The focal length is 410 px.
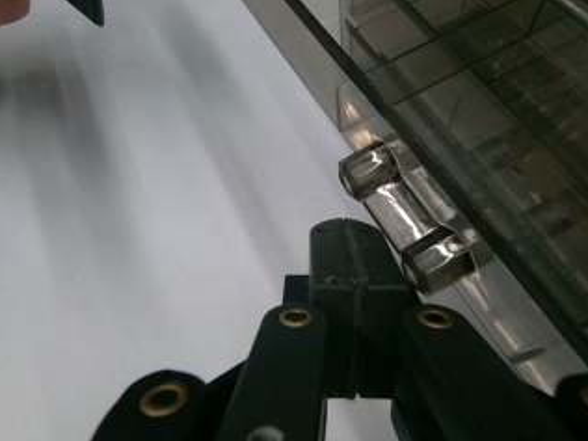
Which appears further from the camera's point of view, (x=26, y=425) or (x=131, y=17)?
(x=131, y=17)

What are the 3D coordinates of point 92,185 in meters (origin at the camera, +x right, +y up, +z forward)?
(-0.108, 0.019, 0.217)

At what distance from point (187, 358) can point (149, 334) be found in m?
0.02

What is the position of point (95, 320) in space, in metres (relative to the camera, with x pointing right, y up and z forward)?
(-0.089, -0.045, 0.184)

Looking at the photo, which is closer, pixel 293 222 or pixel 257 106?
pixel 293 222

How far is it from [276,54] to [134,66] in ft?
0.29

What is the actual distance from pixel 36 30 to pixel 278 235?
0.24 m

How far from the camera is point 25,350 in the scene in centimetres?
18.3

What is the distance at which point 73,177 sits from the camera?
0.22 meters

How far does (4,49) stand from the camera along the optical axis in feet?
0.92

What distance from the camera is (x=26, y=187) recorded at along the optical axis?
22.4 centimetres

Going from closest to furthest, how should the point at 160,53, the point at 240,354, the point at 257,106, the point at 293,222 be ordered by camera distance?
the point at 240,354 → the point at 293,222 → the point at 257,106 → the point at 160,53

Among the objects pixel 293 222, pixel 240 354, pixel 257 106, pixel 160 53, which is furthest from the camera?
pixel 160 53

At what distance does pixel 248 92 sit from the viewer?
0.749 feet

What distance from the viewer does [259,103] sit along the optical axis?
0.22 metres

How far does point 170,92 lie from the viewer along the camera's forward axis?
0.780 ft

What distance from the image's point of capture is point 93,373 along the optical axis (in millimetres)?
174

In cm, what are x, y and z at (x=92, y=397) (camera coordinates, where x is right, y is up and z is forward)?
(-8.4, -7.4, 16.9)

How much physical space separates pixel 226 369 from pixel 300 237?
0.07 m

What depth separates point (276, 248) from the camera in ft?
0.61

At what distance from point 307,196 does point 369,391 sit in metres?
0.13

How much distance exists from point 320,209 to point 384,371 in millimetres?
121
